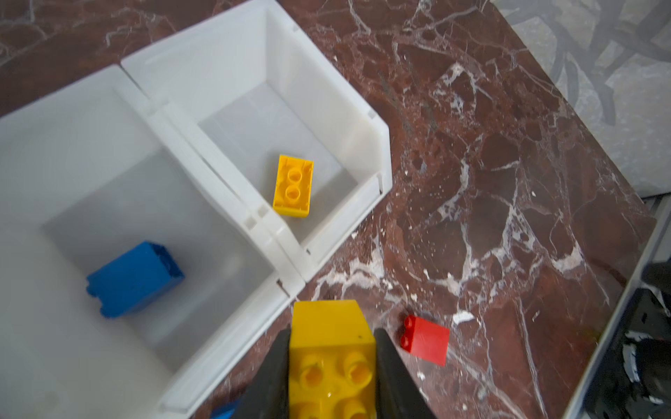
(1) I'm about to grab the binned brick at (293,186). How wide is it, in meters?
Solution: 0.032 m or so.
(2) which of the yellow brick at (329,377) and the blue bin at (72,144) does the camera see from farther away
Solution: The blue bin is deeper.
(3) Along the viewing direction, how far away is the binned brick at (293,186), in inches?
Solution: 8.3 in.
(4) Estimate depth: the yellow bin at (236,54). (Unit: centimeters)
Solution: Close to 19.7 cm.
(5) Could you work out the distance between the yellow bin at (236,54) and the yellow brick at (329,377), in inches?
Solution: ~8.8 in
